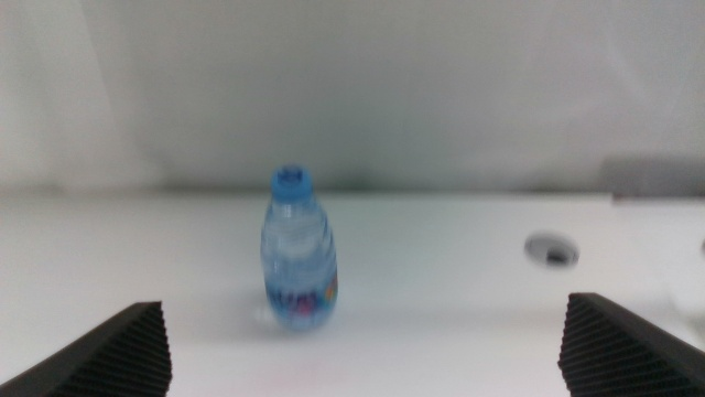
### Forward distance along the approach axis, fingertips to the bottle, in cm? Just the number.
25.2

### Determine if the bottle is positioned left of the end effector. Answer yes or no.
Yes.

